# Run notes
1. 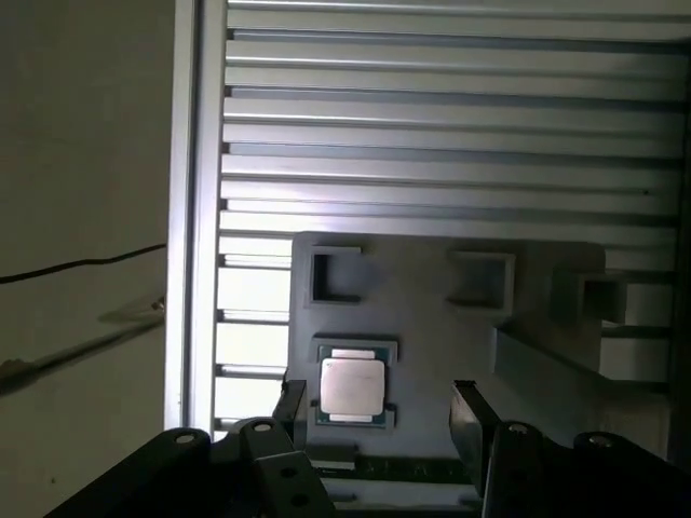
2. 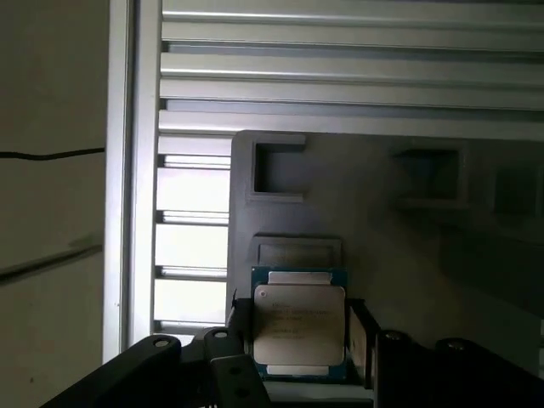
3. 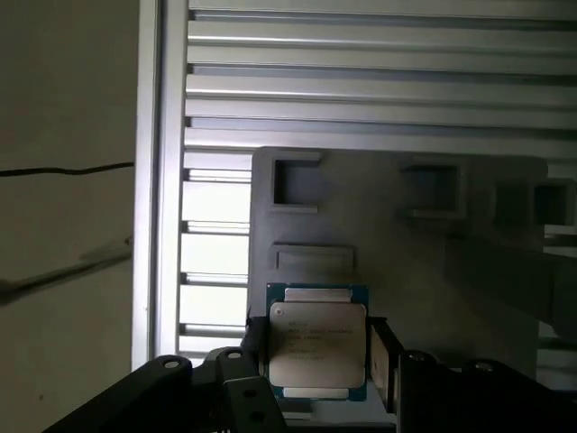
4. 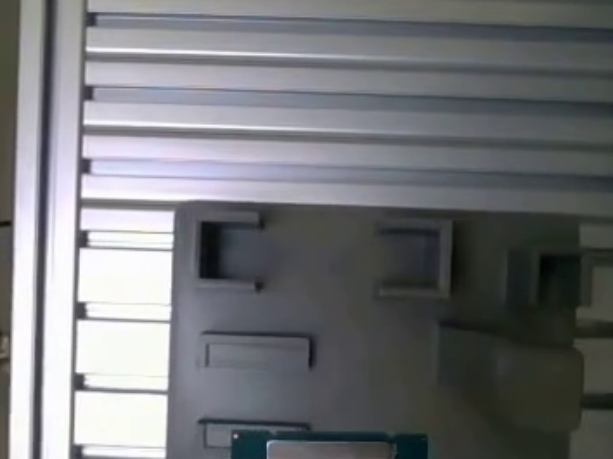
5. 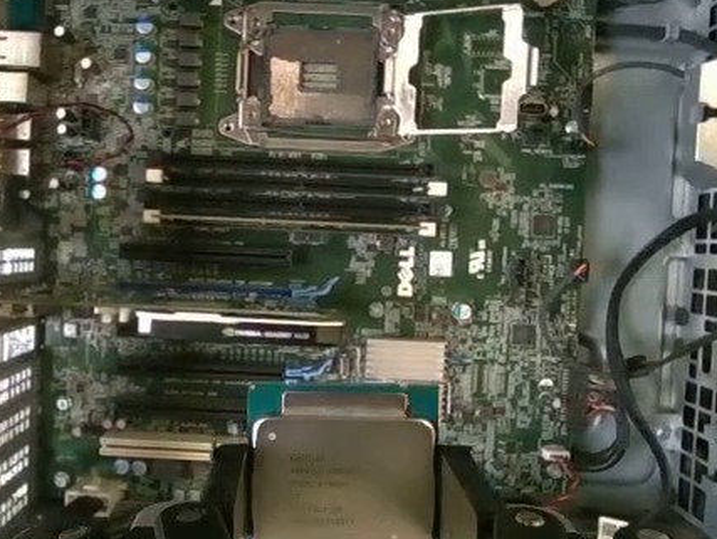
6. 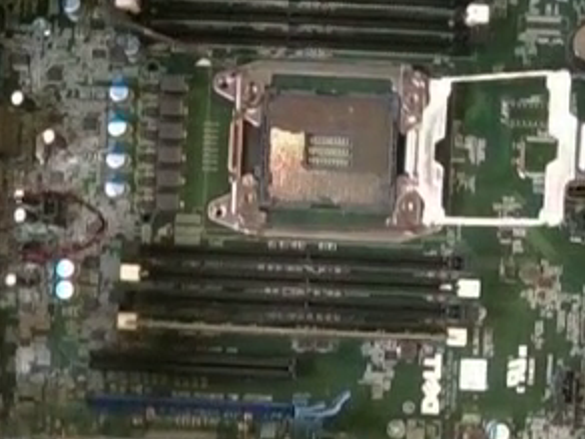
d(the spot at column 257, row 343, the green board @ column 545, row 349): 12.8 cm.
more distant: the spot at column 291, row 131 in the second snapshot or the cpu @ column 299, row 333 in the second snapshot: The spot at column 291, row 131 in the second snapshot.
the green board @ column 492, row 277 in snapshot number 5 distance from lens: 36.0 cm.
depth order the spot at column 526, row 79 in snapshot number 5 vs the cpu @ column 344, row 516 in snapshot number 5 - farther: The spot at column 526, row 79 in snapshot number 5.
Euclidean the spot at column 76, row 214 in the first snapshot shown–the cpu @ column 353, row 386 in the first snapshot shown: 114.2 cm.
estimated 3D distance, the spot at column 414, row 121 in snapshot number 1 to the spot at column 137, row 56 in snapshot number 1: 111.2 cm.
